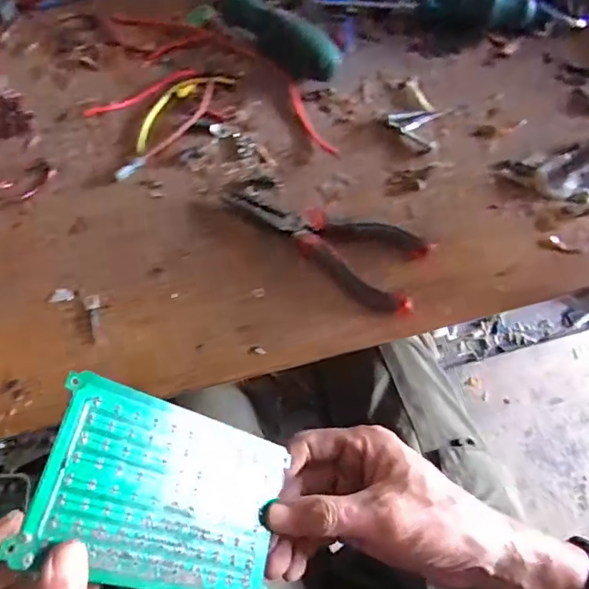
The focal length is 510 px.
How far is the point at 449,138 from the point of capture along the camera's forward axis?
398 mm

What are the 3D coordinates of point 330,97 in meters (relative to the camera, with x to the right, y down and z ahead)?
(0.028, -0.154, 0.407)

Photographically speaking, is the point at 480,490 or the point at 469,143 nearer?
the point at 469,143

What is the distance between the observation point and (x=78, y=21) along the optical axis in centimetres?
42.8

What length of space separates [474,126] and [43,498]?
381 millimetres

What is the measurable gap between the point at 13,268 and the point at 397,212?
0.934 ft

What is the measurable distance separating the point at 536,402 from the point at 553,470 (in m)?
0.136

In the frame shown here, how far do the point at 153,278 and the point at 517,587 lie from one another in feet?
0.984

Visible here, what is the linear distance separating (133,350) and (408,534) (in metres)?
0.212

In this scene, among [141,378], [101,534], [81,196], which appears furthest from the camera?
[81,196]

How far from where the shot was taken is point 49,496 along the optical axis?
203 millimetres

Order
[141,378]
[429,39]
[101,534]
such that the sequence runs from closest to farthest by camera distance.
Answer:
[101,534]
[141,378]
[429,39]

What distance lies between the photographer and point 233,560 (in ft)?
0.824

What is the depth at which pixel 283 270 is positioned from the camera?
359mm

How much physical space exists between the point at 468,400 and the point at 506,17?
0.795 metres

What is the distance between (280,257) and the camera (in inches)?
14.21

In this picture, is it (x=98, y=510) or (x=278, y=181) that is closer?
(x=98, y=510)

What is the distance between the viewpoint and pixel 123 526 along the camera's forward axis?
221mm

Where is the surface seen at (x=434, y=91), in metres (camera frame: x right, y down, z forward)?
(0.110, -0.159, 0.410)

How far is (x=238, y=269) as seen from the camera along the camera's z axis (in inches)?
14.32

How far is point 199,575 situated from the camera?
238mm

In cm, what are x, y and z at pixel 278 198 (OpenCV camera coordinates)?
(-1.2, -7.1, 38.1)

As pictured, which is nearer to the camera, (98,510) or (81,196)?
(98,510)
